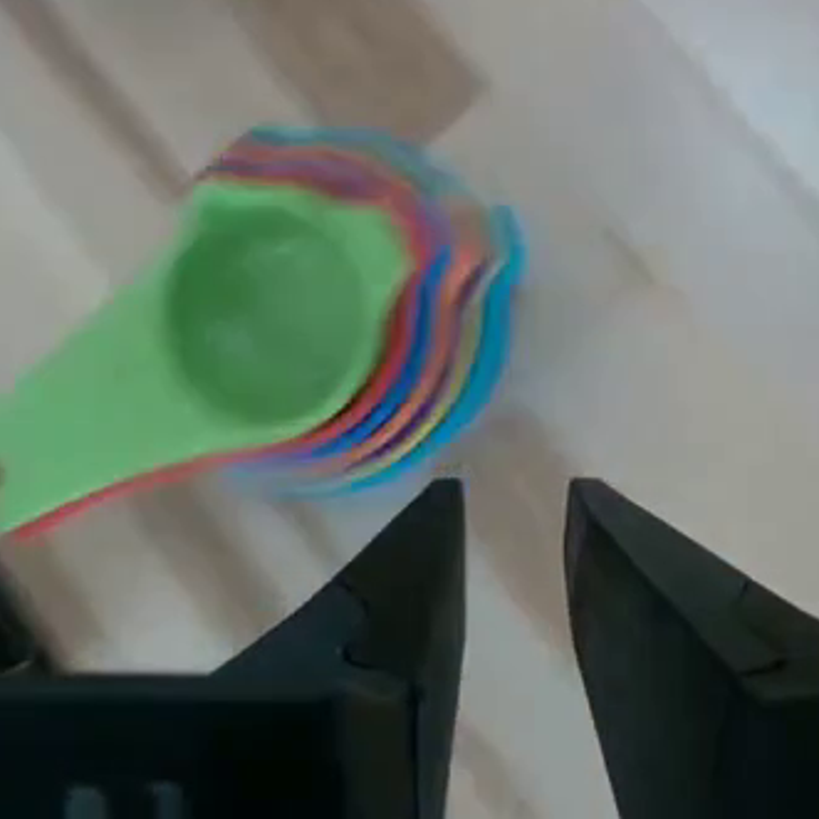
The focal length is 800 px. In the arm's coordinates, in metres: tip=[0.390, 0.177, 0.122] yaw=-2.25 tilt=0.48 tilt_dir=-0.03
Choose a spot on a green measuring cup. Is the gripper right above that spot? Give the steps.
Green measuring cup: pixel (218, 360)
Spot straight below the gripper: (607, 452)
Gap right in the picture ≈ -0.079 m
Gap up in the picture ≈ 0.024 m
Picture right, in the arm's axes = (cos(yaw), sin(yaw)) = (cos(-2.25), sin(-2.25)) = (-0.628, -0.778)
Picture up, in the arm's axes = (-sin(yaw), cos(yaw)) = (0.778, -0.628)
Move = gap right × picture right + gap up × picture up = -0.079 × (-0.628, -0.778) + 0.024 × (0.778, -0.628) = (0.068, 0.046) m
Goal = tip + move = (0.390, 0.177) + (0.068, 0.046) = (0.458, 0.223) m
Distance to move = √(0.068² + 0.046²) = 0.082 m
Lined up (within 0.02 m)? 0.082 ≥ 0.02, so no
